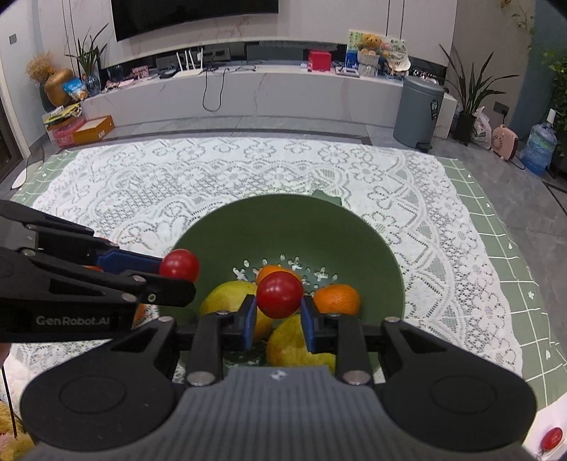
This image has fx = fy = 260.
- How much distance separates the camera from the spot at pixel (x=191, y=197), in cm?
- Around 39.7 cm.
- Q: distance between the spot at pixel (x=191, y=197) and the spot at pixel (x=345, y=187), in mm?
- Around 243 mm.
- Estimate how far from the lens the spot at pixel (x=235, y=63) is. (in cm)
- Around 157.3 cm.
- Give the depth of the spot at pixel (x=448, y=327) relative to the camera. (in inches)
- Around 9.6 in.
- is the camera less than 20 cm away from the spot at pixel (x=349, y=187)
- No.
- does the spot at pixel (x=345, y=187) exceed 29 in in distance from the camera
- No.
